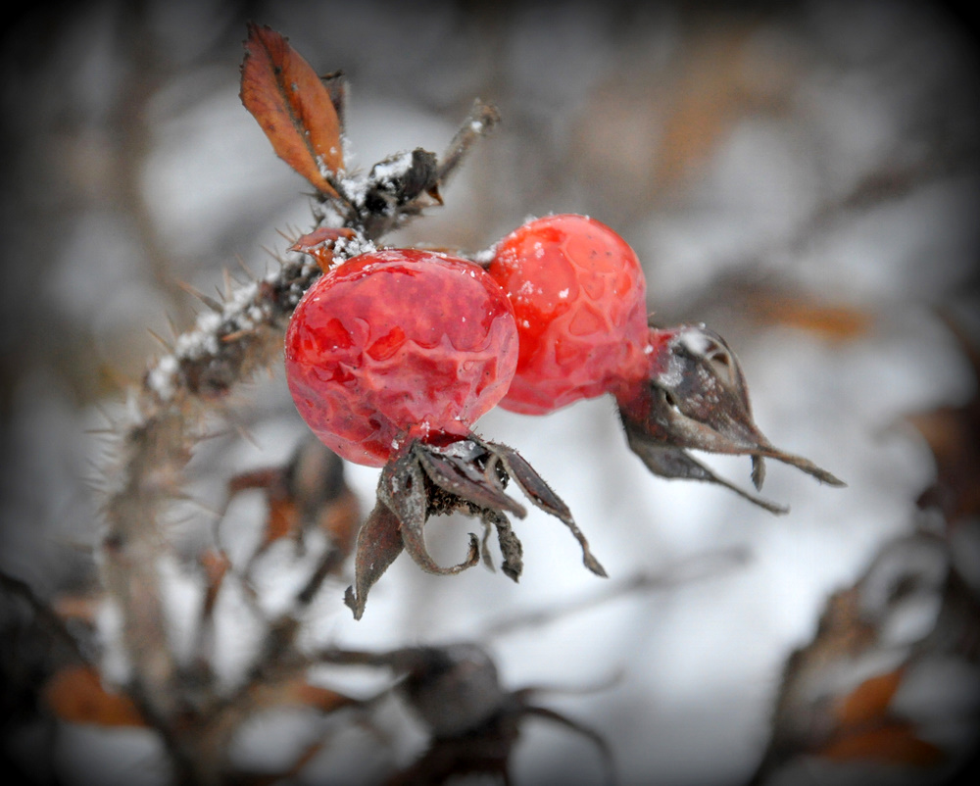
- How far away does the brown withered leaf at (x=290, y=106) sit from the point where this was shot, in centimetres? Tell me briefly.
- 7.0 cm or so.
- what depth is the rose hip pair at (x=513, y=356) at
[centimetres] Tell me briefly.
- Around 6.9 cm.
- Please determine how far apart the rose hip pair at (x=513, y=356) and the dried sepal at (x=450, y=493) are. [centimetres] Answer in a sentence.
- It comes to 1.3 cm.
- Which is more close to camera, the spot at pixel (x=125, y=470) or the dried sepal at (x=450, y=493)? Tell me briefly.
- Looks like the dried sepal at (x=450, y=493).
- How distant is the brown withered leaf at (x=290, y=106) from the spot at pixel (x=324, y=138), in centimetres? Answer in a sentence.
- That's roughly 0.4 cm.
